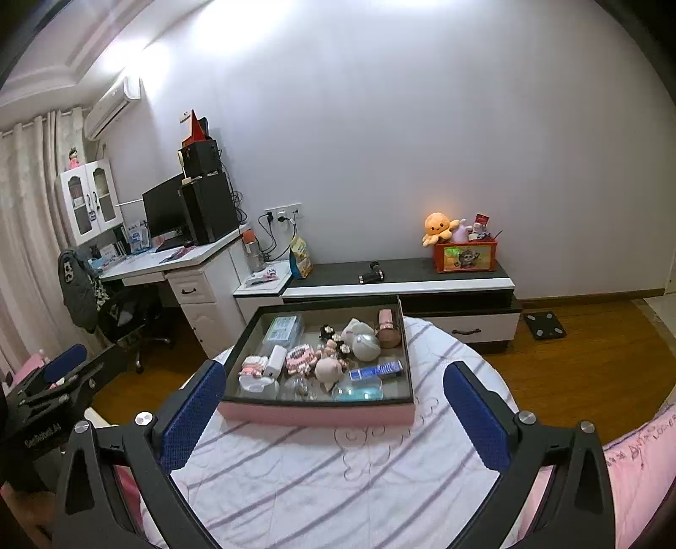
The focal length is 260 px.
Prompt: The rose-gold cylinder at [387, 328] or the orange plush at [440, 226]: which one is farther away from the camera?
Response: The orange plush

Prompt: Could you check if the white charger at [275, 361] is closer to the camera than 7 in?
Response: No

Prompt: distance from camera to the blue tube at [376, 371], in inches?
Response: 14.3 in

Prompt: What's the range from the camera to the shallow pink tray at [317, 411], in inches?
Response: 11.6 in

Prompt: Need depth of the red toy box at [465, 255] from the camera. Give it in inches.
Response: 45.8 in

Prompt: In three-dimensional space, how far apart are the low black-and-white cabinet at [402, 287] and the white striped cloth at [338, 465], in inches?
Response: 39.6 in

